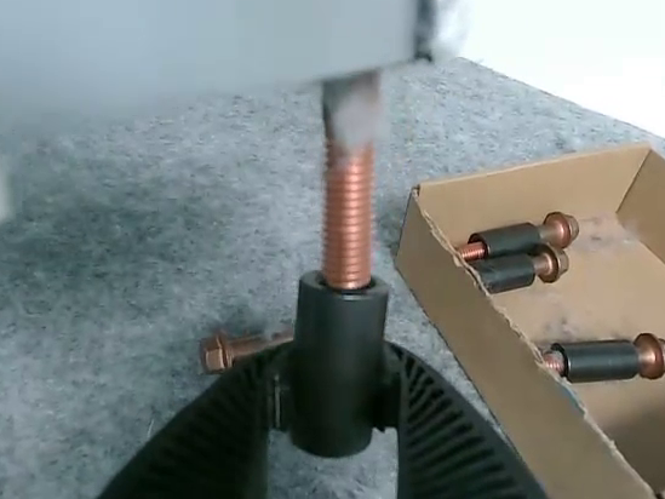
<question>So how far is the black sleeve near x=340, y=361 from the box near x=485, y=348?</question>
<answer>They're about 4.9 inches apart.</answer>
<question>In this photo, does the box near x=485, y=348 lie less than 16 inches from the point the shot was taken from?</question>
<answer>yes</answer>
<question>What's the distance from my viewpoint to the black sleeve near x=340, y=361?</question>
<answer>Looks like 4.3 inches.</answer>
<question>distance from the spot at pixel x=505, y=229 to the spot at pixel x=600, y=267?</question>
<answer>About 2.5 inches.</answer>
<question>As seen in the photo, which lies farther from the camera: the spot at pixel x=528, y=413 or the spot at pixel x=600, y=267?</question>
<answer>I'd go with the spot at pixel x=600, y=267.</answer>
<question>Checking: how far is the spot at pixel x=589, y=225 from the spot at pixel x=634, y=284?</question>
<answer>Best guess: 1.9 inches.</answer>
<question>Guess how far the spot at pixel x=634, y=284 is from the lens.</question>
<answer>Around 11.7 inches.</answer>
<question>Find out if the spot at pixel x=505, y=229 is farther than 20 inches from the camera</question>
<answer>no</answer>
